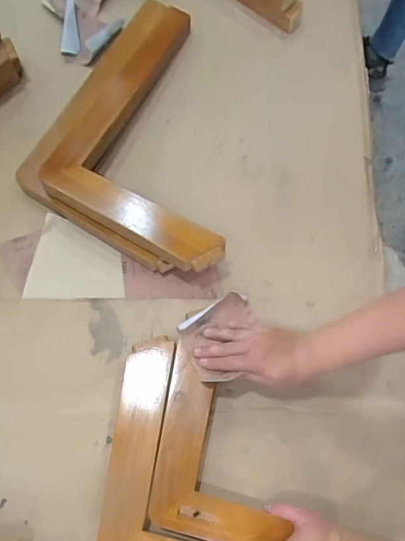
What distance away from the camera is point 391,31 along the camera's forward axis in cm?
162.5

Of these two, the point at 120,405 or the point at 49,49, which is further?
the point at 49,49

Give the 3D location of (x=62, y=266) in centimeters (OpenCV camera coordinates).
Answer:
(-21.7, 0.8, 66.0)

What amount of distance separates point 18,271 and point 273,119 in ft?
1.747

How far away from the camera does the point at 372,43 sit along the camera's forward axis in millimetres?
1692

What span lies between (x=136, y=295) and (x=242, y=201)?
0.254m

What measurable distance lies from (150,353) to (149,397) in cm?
6.6

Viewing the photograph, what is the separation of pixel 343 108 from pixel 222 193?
0.295 metres

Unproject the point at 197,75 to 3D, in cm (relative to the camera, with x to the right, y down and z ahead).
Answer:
(-0.6, -33.0, 87.3)

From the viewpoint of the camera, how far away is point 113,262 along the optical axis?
668 mm

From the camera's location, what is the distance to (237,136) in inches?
31.49

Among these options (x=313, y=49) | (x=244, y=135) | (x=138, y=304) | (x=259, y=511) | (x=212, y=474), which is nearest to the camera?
(x=259, y=511)

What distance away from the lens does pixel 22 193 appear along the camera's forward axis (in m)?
0.750

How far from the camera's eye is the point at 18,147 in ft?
2.623

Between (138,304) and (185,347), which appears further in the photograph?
(138,304)

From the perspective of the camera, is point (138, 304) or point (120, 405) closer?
point (120, 405)

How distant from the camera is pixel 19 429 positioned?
0.535 meters

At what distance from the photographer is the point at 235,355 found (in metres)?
0.525

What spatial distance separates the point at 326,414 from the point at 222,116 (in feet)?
1.841

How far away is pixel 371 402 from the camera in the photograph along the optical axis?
537 mm

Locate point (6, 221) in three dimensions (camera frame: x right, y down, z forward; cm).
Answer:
(-32.3, -6.3, 72.6)

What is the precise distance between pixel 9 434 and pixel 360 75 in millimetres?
870

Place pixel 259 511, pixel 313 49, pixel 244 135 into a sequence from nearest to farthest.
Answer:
pixel 259 511 → pixel 244 135 → pixel 313 49
